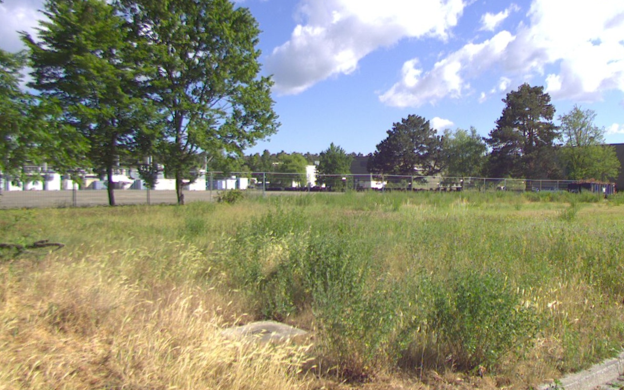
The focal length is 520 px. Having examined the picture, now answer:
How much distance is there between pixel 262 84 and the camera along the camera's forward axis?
79.0 ft

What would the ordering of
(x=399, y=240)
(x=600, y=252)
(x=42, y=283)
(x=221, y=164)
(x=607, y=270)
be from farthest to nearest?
(x=221, y=164) → (x=399, y=240) → (x=600, y=252) → (x=607, y=270) → (x=42, y=283)

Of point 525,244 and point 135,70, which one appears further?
point 135,70

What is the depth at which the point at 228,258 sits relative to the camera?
726 cm

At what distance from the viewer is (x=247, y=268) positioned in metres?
6.81

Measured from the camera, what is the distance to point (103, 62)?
22.5 m

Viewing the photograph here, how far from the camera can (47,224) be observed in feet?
54.0

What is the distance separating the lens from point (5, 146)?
8879 millimetres

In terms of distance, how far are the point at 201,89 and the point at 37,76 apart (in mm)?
7030

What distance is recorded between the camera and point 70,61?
2187 centimetres

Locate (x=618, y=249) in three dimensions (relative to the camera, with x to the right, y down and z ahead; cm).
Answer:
(455, 78, 734)

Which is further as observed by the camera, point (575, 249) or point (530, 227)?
point (530, 227)

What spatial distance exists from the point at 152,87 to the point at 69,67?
12.8 feet

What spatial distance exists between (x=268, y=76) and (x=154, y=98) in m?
5.72

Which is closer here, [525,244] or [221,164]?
[525,244]

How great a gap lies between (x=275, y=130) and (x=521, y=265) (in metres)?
22.0

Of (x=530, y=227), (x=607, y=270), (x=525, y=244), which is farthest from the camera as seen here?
(x=530, y=227)

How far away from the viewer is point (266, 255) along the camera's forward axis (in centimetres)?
786

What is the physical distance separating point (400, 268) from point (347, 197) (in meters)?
23.2

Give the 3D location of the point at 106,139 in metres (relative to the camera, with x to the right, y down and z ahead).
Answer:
(-10.31, -2.72, 27.80)

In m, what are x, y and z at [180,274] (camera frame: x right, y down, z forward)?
(-1.71, 1.01, 7.15)

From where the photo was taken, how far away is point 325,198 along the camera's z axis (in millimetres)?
30541

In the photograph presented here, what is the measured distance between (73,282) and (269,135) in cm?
2228
